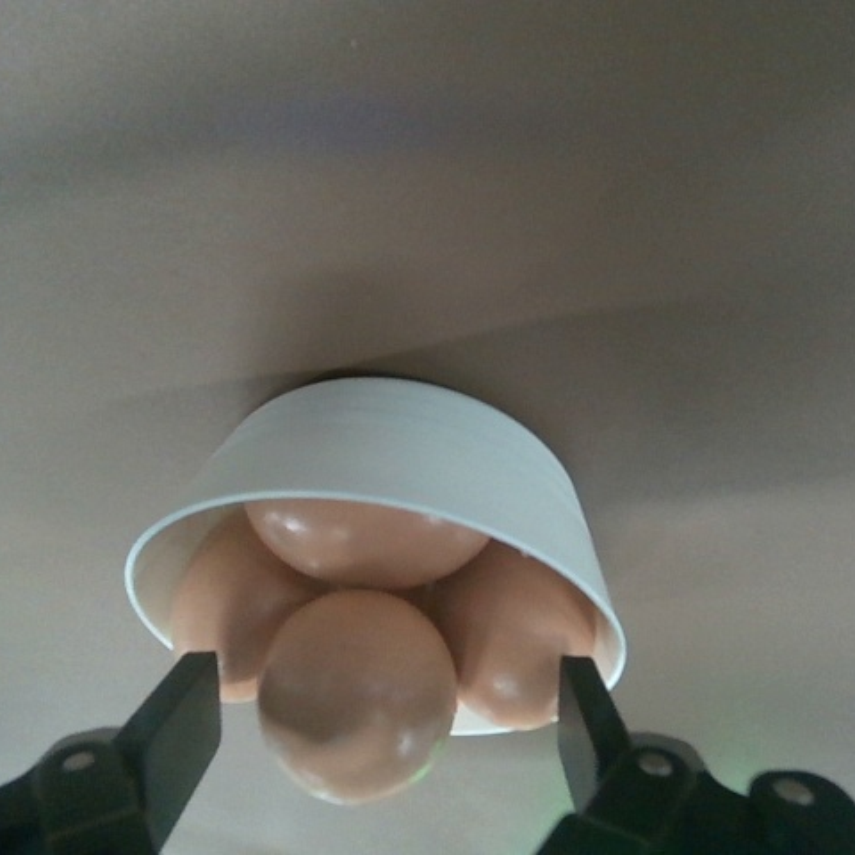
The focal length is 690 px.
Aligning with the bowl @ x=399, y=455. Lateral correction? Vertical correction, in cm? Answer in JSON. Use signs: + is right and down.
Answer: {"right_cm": 0.3, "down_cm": -5.9}
